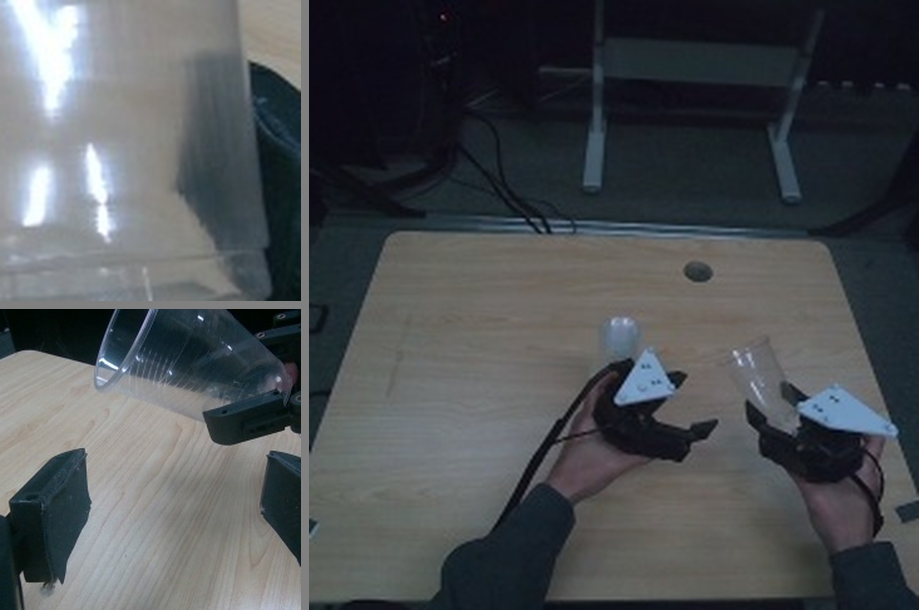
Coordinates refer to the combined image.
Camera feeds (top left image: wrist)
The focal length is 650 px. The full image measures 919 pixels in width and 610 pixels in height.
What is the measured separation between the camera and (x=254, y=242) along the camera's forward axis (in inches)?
3.30

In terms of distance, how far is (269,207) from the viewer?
0.089 meters

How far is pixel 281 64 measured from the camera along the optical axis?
0.328 meters

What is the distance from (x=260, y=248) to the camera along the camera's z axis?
0.085m

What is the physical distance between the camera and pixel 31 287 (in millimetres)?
70

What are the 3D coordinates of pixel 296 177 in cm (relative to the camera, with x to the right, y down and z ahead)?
(1.6, 0.3, 8.4)

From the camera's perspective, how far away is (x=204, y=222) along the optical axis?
0.079 m

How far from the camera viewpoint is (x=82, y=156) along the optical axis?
0.238 feet

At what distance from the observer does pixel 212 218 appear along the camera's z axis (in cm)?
8.0

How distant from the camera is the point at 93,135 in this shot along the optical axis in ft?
0.240
